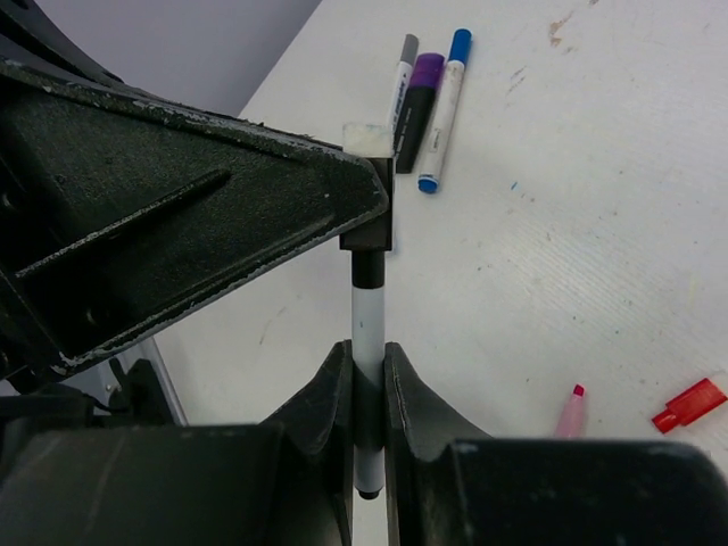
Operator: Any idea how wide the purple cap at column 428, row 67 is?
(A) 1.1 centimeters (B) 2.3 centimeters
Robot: (B)
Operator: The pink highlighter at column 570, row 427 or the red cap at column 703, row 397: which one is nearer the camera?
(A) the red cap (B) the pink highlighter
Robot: (A)
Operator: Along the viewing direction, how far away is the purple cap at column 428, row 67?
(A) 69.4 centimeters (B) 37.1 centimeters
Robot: (B)
